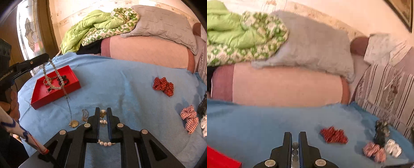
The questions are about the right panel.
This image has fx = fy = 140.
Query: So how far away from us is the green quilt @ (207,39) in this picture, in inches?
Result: Estimated at 19.2 inches.
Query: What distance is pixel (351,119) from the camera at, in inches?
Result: That's 26.1 inches.
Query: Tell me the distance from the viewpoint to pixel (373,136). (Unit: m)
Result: Roughly 0.537 meters from the viewpoint.
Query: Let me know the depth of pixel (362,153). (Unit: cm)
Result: The camera is 40.6 centimeters from pixel (362,153).
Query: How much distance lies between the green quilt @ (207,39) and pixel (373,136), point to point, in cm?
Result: That's roughly 89.5 centimeters.
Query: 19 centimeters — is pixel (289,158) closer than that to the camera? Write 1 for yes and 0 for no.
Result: 1
